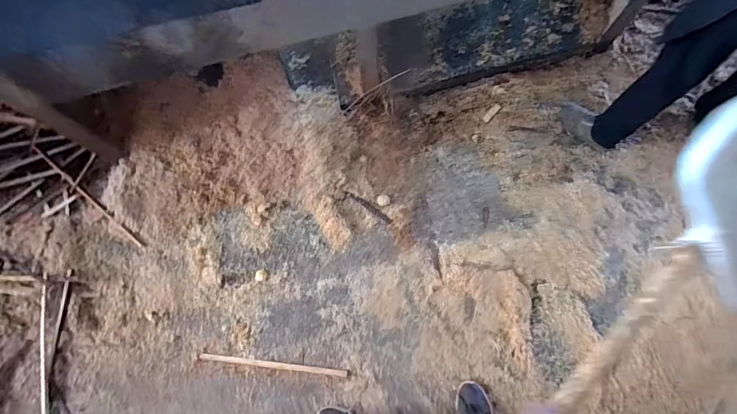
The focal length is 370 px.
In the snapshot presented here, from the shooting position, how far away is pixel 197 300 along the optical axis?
50.48 inches

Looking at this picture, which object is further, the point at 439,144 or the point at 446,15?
the point at 439,144

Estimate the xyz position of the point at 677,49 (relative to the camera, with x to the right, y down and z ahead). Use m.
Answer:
(0.879, -0.449, 1.063)

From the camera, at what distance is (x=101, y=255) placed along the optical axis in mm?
1324

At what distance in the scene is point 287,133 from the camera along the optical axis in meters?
1.313

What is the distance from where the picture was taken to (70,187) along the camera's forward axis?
4.466ft

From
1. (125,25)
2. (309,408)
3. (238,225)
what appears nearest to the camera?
(125,25)

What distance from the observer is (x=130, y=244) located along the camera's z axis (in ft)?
4.344

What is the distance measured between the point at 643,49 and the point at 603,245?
2.763ft

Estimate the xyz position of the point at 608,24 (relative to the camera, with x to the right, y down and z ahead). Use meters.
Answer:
(0.859, -0.656, 1.337)

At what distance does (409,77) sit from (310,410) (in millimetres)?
1168

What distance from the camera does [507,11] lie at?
1.297m

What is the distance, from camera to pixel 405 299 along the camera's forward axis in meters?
1.285

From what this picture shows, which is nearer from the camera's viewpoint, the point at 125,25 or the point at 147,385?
the point at 125,25

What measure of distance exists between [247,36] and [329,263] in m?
0.751

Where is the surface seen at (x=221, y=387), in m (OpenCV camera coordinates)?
(-0.478, 0.585, 1.211)

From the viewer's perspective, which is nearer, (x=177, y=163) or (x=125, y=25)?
(x=125, y=25)

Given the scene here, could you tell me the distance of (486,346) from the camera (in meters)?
1.229

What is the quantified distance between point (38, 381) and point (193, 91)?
108.3cm

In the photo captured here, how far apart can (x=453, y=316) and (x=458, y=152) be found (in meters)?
0.602

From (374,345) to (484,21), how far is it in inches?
45.97

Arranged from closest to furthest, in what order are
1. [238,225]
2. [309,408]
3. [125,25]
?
[125,25] < [309,408] < [238,225]

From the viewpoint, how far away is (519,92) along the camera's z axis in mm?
1439
